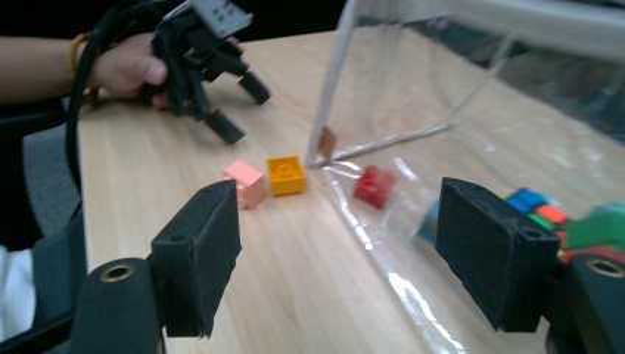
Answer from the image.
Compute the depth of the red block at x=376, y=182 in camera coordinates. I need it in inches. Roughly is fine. The depth is 12 inches.
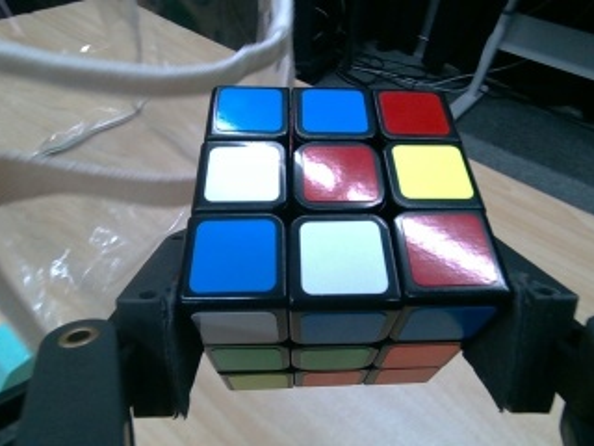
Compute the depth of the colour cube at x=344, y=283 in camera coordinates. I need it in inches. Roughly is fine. The depth is 3 inches.
